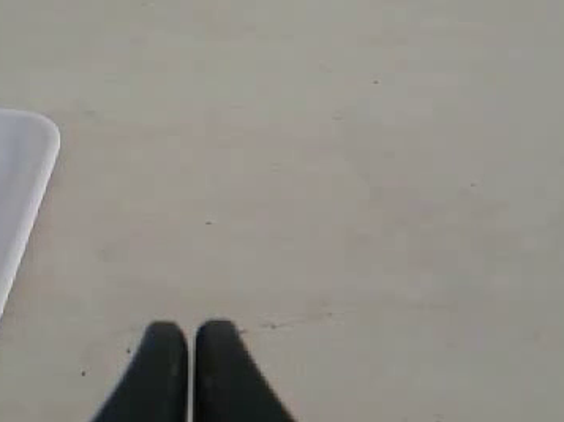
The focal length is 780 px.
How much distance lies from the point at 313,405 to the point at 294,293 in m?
0.061

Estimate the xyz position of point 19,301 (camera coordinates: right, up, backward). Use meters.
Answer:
(-0.117, -0.041, -0.343)

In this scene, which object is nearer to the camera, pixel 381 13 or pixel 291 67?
pixel 291 67

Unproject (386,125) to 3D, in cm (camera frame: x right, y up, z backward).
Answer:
(6.3, 5.2, -48.1)

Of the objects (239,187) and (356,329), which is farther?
(239,187)

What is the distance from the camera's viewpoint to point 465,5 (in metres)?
0.624

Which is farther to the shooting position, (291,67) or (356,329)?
(291,67)

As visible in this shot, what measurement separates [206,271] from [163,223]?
0.130ft

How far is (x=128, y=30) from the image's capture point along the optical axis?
550mm

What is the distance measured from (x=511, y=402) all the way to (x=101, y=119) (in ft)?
0.887

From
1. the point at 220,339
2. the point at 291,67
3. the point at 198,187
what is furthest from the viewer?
the point at 291,67

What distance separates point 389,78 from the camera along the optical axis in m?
0.525

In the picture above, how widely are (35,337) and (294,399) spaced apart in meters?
0.112

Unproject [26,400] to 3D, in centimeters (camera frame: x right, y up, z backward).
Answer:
(-10.1, -7.5, -30.4)

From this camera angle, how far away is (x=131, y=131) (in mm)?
451

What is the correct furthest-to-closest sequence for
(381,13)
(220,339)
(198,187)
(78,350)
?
(381,13) → (198,187) → (78,350) → (220,339)

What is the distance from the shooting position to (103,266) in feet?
1.195

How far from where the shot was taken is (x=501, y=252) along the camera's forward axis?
15.76 inches

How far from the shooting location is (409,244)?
0.398m

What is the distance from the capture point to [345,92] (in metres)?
0.506

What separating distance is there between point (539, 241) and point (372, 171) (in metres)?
0.092

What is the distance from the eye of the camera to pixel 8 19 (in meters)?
0.548

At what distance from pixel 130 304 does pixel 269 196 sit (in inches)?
4.11
